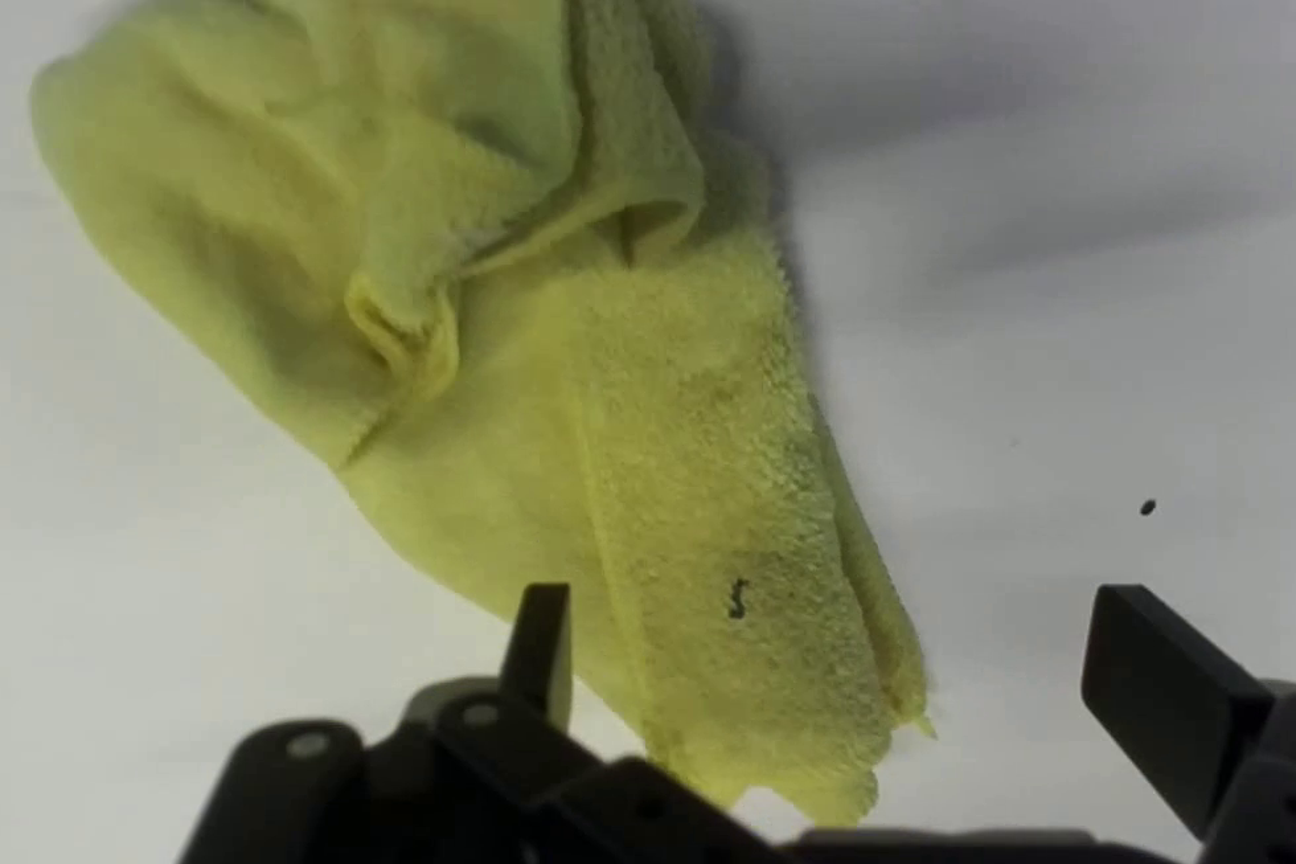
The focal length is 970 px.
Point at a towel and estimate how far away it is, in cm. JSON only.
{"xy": [418, 196], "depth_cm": 21.3}
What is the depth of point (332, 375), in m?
0.234
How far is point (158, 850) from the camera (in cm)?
30.4
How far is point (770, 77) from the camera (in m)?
0.217
